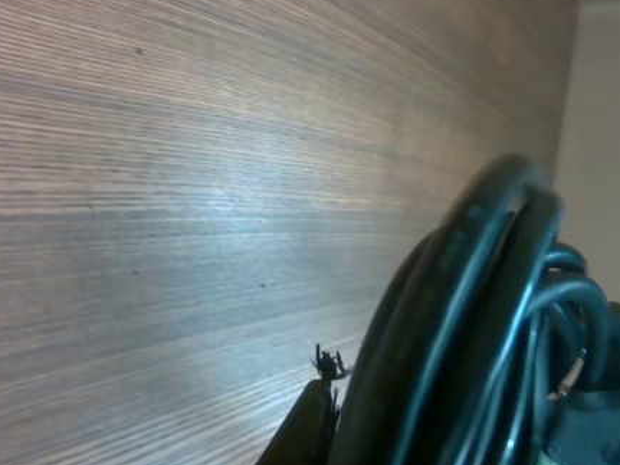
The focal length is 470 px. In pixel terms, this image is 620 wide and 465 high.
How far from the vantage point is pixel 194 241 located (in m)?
0.289

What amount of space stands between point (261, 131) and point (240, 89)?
0.098 feet

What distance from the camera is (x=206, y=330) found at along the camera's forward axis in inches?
12.05

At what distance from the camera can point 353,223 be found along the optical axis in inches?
15.85

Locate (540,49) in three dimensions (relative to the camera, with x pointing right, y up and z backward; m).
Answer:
(0.349, 0.278, -0.677)

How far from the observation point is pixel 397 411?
6.5 centimetres

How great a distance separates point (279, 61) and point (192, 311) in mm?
173

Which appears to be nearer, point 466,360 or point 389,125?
point 466,360

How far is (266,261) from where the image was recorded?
336 mm

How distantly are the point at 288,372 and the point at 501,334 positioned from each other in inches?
12.67

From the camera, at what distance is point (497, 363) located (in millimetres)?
67

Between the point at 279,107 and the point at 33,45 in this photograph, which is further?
the point at 279,107

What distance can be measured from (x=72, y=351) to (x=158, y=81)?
0.482ft

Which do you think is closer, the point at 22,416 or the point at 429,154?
the point at 22,416

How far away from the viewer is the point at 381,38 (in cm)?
39.3

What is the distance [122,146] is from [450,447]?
231mm

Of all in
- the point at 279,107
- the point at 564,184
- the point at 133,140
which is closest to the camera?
the point at 133,140

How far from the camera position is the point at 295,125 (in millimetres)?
336

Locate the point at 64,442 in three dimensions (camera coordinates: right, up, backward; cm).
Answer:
(-12.6, -10.9, -25.0)

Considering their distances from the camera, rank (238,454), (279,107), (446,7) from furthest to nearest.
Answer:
1. (446,7)
2. (238,454)
3. (279,107)

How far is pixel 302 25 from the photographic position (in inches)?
12.82

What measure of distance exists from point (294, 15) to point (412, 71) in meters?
0.157

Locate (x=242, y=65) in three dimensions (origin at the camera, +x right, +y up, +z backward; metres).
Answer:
(-0.041, 0.103, -0.295)
